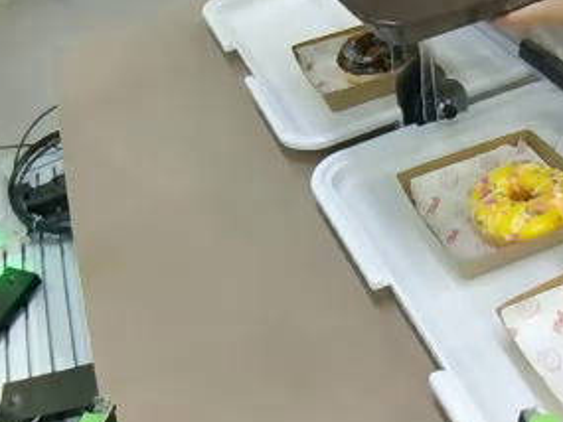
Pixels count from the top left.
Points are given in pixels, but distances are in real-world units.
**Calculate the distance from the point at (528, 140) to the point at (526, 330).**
Around 22.2 centimeters, point to point.

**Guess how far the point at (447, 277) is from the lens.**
It's about 57.6 centimeters away.

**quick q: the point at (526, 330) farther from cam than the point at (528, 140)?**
No

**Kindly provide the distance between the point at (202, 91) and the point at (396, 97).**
roughly 26.6 centimeters

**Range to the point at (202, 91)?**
I'd estimate 90.3 centimeters.

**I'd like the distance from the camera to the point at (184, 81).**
Roughly 93.7 centimeters from the viewpoint.

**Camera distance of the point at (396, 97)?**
Depth: 76.2 centimeters.

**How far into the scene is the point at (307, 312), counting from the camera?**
The depth is 59.1 centimeters.

